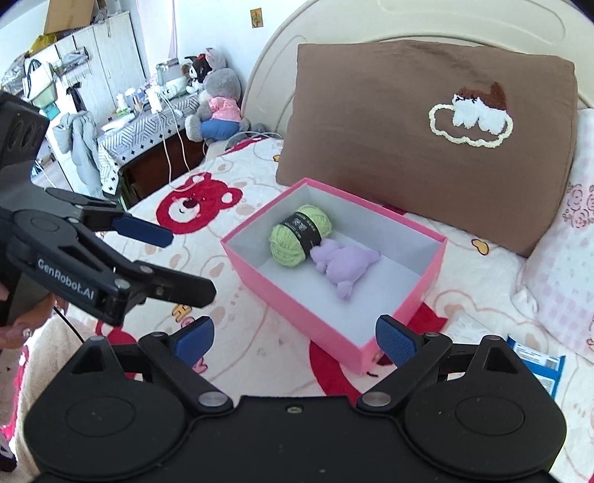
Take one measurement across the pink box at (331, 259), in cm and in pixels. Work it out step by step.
Real span ~ 21.9 cm
Edge pixels: (285, 317), (376, 204)
Span in pixels = sqrt((376 - 285)**2 + (317 - 204)**2) = 145 px
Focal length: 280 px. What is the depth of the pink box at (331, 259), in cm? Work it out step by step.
Depth = focal length * real span / span in pixels = 280 * 21.9 / 145 = 42.3 cm
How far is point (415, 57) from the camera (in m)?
0.37
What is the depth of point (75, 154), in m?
1.10
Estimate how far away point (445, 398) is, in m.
0.05
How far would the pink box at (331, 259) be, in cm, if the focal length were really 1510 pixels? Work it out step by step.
Depth = focal length * real span / span in pixels = 1510 * 21.9 / 145 = 228.1 cm
